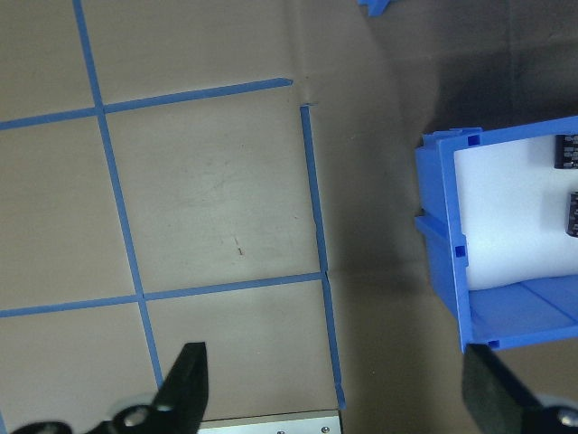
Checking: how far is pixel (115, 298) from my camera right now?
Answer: Roughly 21.2 inches
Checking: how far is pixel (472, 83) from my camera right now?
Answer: Roughly 18.6 inches
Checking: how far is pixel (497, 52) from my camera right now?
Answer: Roughly 18.3 inches
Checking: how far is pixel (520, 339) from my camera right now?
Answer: Roughly 15.2 inches
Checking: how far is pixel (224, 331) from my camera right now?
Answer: Roughly 21.4 inches
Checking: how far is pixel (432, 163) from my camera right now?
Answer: Roughly 16.7 inches
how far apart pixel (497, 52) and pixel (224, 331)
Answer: Roughly 18.3 inches
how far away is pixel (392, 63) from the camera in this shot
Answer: Roughly 18.5 inches
